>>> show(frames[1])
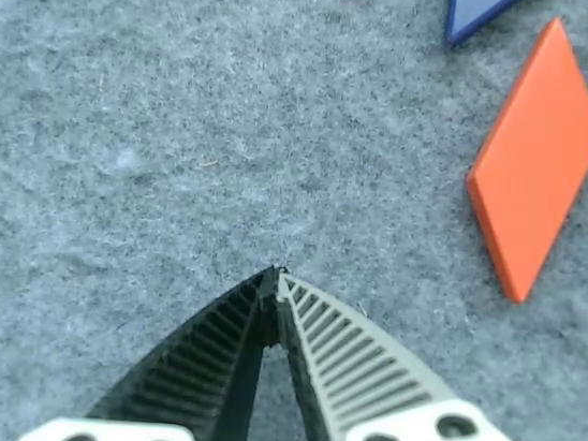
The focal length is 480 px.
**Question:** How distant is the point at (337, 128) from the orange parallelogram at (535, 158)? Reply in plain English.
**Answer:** Around 5.2 cm, point to point.

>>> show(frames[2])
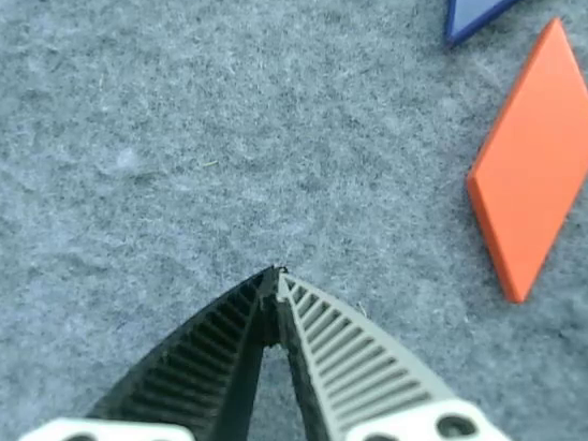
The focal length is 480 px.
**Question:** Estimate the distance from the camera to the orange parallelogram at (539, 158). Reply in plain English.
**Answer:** About 12.2 cm.

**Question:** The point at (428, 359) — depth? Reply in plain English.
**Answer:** Close to 13.0 cm.

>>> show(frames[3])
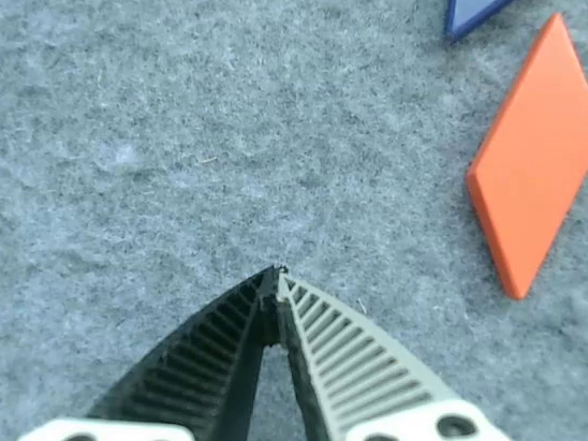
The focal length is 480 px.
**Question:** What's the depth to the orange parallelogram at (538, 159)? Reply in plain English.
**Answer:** Somewhere near 12.1 cm.

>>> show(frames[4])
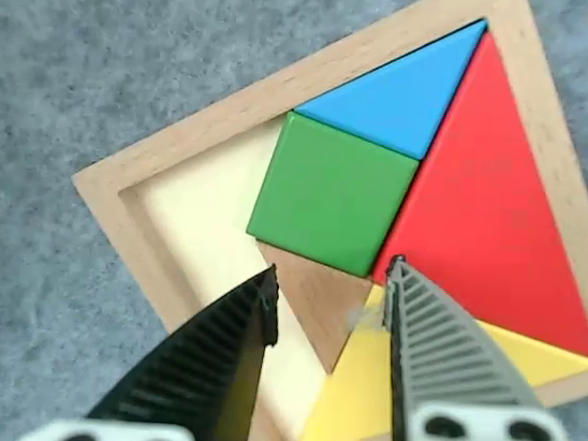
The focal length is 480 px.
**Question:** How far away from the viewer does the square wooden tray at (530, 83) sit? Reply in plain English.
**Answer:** It's 11.3 cm away.

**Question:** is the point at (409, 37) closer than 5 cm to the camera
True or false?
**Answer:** False.

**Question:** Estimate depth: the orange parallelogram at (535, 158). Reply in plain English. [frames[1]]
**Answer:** Maybe 12.2 cm.

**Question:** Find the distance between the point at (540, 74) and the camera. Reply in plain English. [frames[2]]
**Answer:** I'd say 12.4 cm.

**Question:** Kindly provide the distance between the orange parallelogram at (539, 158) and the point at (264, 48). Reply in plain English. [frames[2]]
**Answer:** About 8.0 cm.

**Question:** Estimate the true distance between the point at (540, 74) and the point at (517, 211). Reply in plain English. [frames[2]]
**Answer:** Approximately 3.6 cm.

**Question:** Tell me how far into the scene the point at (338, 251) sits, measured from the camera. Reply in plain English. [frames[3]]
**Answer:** I'd estimate 13.2 cm.

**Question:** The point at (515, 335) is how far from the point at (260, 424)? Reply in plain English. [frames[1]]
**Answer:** The distance is about 7.2 cm.

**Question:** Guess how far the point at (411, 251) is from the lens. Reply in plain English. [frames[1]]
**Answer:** Roughly 13.2 cm from the viewpoint.

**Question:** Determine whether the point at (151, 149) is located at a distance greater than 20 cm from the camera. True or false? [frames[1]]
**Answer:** False.

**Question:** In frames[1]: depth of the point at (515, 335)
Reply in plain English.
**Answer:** 12.8 cm or so.

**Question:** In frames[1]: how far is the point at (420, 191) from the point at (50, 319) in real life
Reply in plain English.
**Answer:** Just about 10.9 cm.

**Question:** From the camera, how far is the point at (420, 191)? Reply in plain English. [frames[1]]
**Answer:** Roughly 13.3 cm from the viewpoint.

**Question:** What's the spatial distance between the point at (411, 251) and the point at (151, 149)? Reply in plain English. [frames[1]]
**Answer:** roughly 7.9 cm

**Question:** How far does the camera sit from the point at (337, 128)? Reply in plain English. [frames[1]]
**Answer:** About 13.6 cm.

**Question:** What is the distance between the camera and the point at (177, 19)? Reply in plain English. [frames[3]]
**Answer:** Somewhere near 13.9 cm.

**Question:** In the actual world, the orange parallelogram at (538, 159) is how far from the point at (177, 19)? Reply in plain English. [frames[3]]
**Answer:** Roughly 10.5 cm in a straight line.

